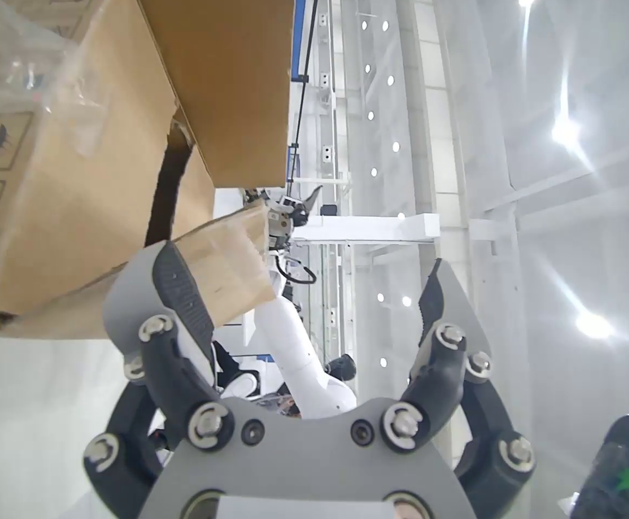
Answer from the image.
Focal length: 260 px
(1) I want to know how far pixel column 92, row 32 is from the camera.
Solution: ~13.3 cm
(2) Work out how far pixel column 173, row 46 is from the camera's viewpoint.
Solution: ~21.3 cm
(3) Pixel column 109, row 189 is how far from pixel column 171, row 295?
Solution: ~13.7 cm
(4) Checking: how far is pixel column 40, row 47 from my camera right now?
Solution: ~11.7 cm
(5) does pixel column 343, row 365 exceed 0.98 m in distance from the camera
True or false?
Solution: true
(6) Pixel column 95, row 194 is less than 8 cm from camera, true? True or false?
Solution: false
